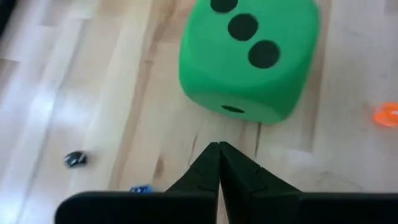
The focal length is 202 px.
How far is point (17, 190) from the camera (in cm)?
21.6
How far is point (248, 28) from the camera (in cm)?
11.5
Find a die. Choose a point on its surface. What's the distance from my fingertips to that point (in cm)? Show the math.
Where the fingertips would meet: pixel (219, 149), depth ≈ 11.0 cm
Die: pixel (249, 59), depth ≈ 11.1 cm
Ahead = object depth − fingertip depth = 11.1 − 11.0 = 0.1 cm
Right of the fingertips ≈ 1.7 cm
Down from the fingertips ≈ -4.9 cm
Straight-line distance = √(ahead² + right² + down²) = √(0.1² + 1.7² + (-4.9)²) = 5.2 cm
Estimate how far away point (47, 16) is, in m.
0.27
